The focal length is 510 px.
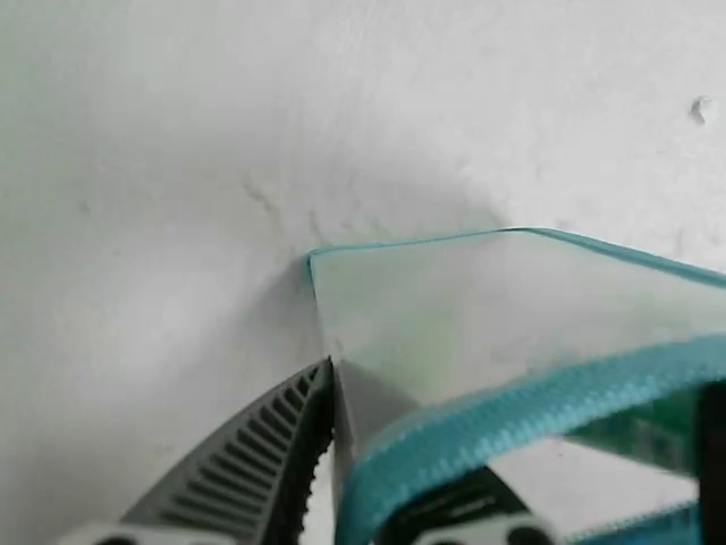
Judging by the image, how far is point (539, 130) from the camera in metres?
0.283

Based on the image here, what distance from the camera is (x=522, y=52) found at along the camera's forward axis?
28.7 cm

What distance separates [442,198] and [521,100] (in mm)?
70

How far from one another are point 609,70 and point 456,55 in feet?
0.280

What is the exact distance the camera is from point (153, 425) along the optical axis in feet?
0.882

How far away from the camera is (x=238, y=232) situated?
0.278 meters

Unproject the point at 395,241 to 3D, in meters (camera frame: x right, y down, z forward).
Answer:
(0.018, -0.018, 0.277)

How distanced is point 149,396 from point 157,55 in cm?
18.8

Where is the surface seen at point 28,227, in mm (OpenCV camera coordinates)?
(-181, -26, 279)

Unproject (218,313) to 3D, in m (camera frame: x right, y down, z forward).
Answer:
(-0.077, 0.021, 0.274)

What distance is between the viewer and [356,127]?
284mm

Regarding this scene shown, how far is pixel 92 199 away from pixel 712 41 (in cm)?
35.7

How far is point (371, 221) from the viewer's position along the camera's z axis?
279 mm

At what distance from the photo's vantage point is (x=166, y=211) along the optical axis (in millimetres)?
279

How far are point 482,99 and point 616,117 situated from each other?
0.074m

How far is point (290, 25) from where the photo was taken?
0.290 m

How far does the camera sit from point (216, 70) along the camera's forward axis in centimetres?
28.7

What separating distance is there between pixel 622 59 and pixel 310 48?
0.174 m
